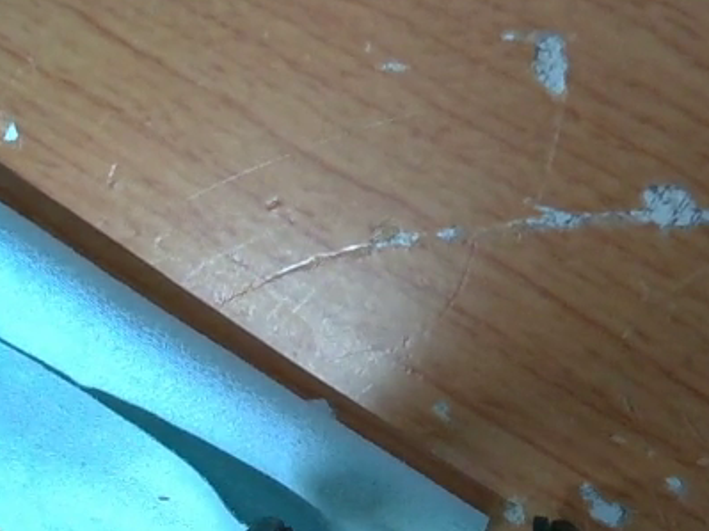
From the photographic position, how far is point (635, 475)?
85 mm

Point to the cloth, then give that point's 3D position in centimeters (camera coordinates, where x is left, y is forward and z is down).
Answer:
(52, 421), at (4.8, 11.2, 2.5)

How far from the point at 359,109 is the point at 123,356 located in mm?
51

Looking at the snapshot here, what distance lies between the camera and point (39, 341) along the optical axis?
113 mm

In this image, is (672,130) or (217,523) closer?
(672,130)

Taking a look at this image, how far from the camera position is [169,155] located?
10.0cm

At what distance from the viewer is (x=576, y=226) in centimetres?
8.2

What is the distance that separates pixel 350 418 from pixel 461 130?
0.04 metres

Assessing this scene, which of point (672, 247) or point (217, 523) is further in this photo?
point (217, 523)

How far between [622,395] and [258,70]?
6.2 centimetres

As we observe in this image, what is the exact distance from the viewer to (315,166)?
9.2 centimetres

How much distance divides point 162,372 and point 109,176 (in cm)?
2.9

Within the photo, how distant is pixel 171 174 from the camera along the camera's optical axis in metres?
0.10

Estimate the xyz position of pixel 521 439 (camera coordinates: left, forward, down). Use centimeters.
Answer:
(-2.2, 9.0, 2.3)

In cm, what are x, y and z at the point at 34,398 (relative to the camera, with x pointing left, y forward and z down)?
(5.1, 11.4, 2.1)

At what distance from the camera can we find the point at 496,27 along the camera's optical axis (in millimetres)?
80

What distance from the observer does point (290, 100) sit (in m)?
0.09

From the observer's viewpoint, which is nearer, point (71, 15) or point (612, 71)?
point (612, 71)
